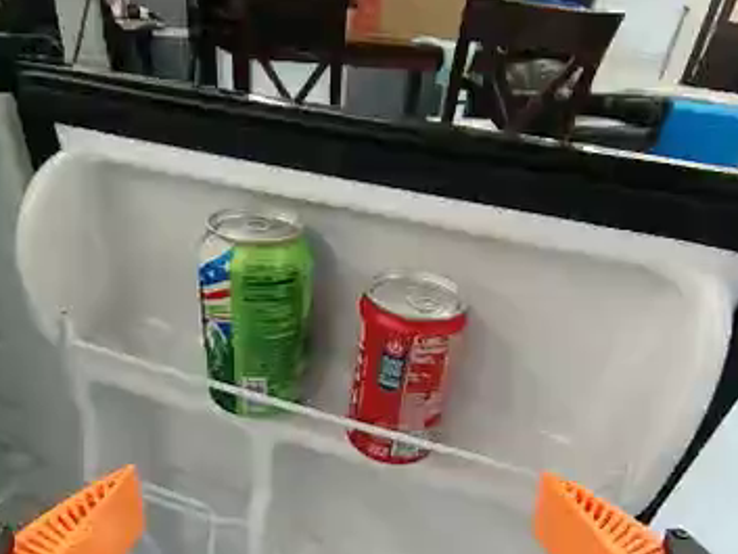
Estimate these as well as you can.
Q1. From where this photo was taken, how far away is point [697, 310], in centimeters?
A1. 23.1

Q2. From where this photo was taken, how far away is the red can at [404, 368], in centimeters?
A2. 25.3

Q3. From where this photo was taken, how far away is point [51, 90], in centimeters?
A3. 32.4

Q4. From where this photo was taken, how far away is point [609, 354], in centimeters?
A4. 28.2

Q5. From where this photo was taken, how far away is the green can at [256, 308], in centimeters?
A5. 26.6

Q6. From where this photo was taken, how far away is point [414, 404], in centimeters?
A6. 26.3

